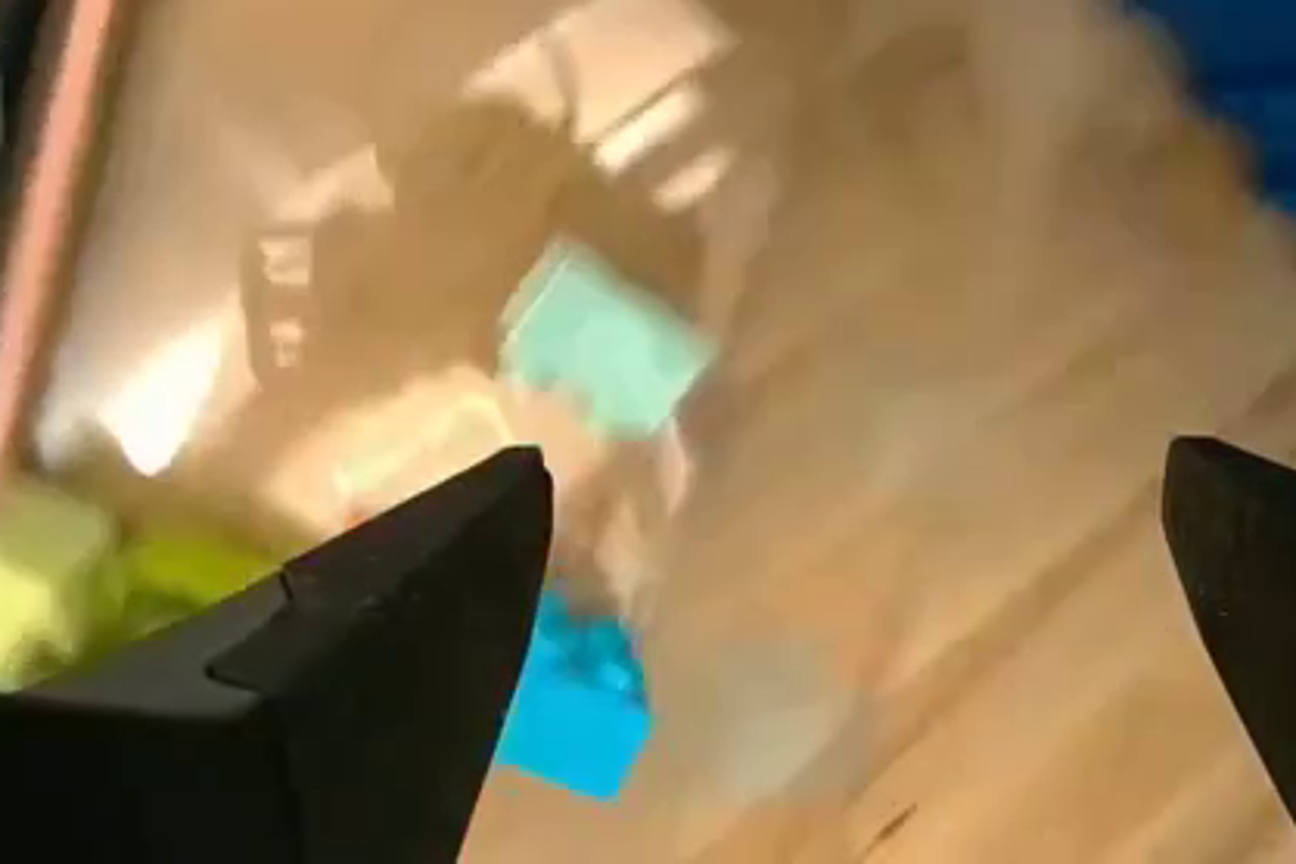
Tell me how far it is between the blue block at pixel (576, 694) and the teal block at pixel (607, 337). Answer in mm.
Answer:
74mm
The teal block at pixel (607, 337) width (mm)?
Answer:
29mm
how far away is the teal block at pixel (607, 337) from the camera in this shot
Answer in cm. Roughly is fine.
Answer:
22cm
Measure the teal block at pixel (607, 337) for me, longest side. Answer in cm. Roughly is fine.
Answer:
4cm
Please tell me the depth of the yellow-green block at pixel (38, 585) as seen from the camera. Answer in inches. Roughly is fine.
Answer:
7in
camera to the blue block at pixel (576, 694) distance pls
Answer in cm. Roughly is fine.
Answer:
20cm
